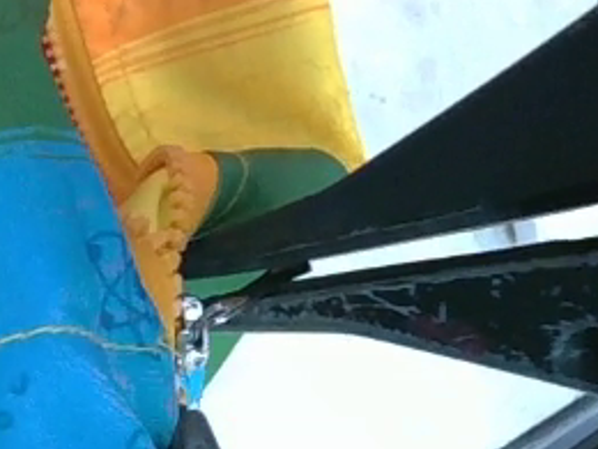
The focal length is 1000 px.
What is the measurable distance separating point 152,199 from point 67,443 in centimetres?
6.8

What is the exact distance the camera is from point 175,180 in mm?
162

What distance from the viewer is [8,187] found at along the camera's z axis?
104mm

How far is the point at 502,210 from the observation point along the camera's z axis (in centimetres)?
12.5

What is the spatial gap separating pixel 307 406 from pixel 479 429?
0.094 meters

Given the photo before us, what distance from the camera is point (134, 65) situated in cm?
23.9

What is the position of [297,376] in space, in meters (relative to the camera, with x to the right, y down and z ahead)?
(-0.001, 0.049, 0.317)

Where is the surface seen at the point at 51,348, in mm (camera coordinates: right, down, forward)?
(-25, 12, 96)

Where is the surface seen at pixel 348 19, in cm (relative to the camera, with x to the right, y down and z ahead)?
(1.6, -7.0, 35.8)

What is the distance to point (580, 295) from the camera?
0.114 metres

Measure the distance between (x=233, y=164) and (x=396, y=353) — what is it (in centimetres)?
18.9

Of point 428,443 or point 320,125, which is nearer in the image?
point 320,125

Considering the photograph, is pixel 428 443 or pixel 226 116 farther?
pixel 428 443

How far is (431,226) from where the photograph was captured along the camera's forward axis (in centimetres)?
13.3

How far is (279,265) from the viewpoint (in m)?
0.151

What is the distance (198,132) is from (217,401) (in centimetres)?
8.9

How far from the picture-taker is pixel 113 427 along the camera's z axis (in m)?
0.097

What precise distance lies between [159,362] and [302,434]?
0.211m

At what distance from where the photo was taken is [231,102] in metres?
0.243
